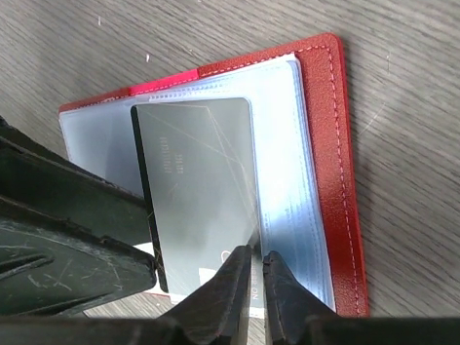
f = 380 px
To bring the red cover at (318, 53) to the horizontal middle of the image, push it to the left.
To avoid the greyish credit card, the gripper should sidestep right.
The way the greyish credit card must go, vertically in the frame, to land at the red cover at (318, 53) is up.
